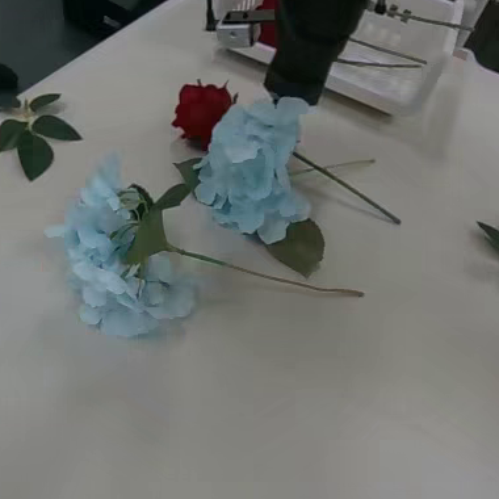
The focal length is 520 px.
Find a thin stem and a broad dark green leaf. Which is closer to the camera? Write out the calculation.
Thin stem: at (310, 163), depth ≈ 67.7 cm
Broad dark green leaf: at (303, 248), depth ≈ 57.5 cm
Depths: 57.5 < 67.7
Closer: broad dark green leaf
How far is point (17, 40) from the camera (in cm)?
214.7
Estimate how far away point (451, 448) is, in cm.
46.1
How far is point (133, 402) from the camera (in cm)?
42.5
